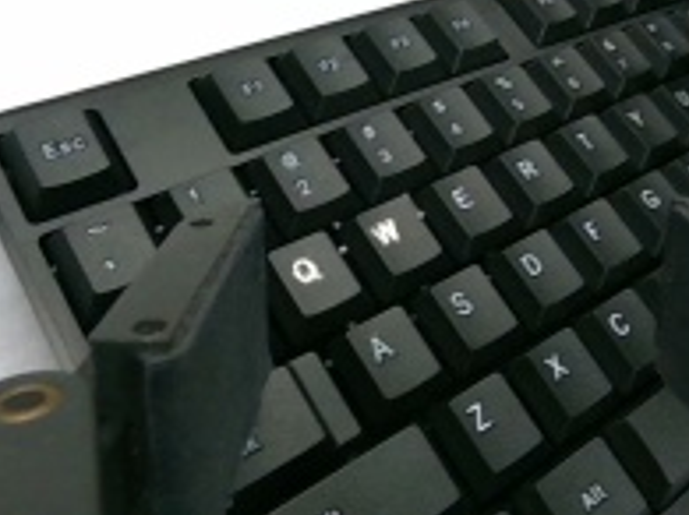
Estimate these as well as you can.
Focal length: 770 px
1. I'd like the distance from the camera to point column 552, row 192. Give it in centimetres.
Approximately 16.1 cm.
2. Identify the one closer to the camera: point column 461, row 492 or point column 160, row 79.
Point column 461, row 492.
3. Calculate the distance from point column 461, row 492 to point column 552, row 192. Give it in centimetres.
Approximately 6.7 cm.
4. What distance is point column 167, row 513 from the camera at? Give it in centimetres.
Approximately 7.1 cm.
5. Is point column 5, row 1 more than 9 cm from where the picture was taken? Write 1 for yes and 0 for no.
1
